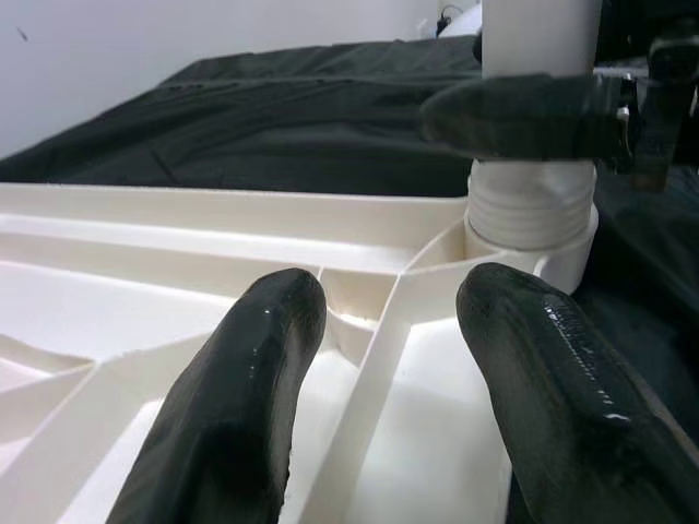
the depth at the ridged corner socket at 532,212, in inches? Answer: It's about 6.4 in away.
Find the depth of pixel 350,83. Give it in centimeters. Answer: Approximately 41.7 cm.
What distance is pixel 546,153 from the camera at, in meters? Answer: Somewhere near 0.123 m.
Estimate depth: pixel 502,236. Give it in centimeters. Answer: Estimated at 17.3 cm.
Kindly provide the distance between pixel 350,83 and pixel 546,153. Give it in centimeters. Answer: The distance is about 32.9 cm.
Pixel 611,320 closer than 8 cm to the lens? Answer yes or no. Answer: No
